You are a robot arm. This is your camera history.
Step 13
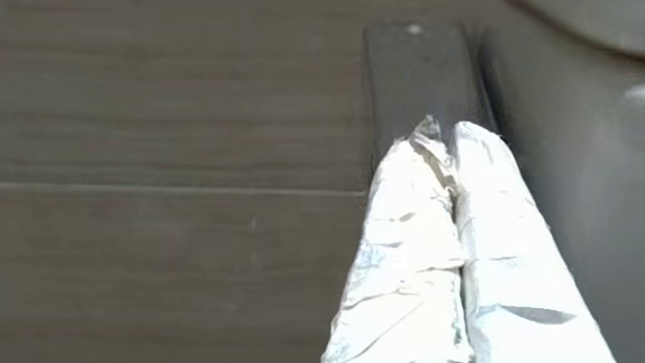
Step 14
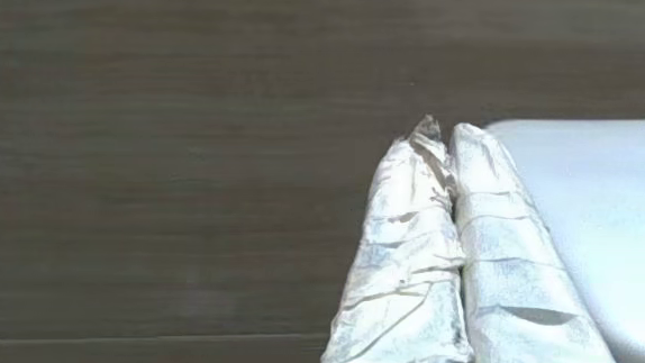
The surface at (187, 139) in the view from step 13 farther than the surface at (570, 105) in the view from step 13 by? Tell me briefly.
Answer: by 0.258 meters
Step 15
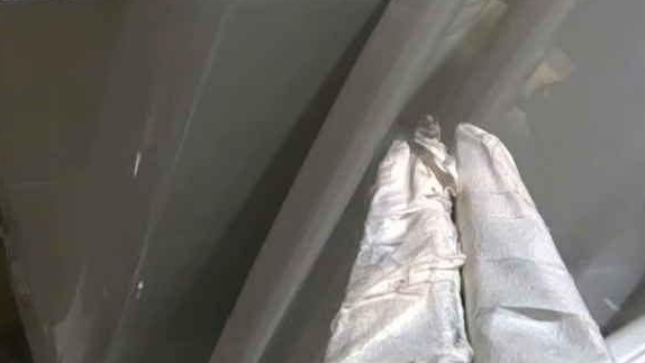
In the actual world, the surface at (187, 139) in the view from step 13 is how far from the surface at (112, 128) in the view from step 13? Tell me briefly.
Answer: The distance is about 0.038 meters.
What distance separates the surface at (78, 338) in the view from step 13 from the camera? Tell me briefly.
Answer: Around 0.431 meters.
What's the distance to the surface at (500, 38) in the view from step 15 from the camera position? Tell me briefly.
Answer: 0.158 meters.
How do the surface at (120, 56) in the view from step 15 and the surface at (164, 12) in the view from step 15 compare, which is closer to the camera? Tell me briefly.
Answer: The surface at (164, 12) in the view from step 15, by the look of it.
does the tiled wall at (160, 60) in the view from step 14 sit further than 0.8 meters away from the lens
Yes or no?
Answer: No
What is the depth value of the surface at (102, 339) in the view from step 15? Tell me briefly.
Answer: The depth is 0.290 meters.
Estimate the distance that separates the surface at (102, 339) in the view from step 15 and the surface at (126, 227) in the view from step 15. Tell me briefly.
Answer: Straight line: 0.076 meters.
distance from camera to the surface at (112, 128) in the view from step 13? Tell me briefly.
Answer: 0.382 meters or so.
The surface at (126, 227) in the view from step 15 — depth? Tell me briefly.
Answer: The surface at (126, 227) in the view from step 15 sits about 0.236 meters away.
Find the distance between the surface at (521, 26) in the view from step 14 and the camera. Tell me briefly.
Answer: Roughly 0.381 meters.
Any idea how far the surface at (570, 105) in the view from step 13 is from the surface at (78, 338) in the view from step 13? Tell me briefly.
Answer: About 0.373 meters apart.
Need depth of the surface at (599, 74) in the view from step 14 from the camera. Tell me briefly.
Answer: 0.389 meters, roughly.
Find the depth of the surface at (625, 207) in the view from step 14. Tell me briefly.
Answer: Somewhere near 0.217 meters.
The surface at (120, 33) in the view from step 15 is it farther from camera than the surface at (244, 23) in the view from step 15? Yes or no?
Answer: Yes
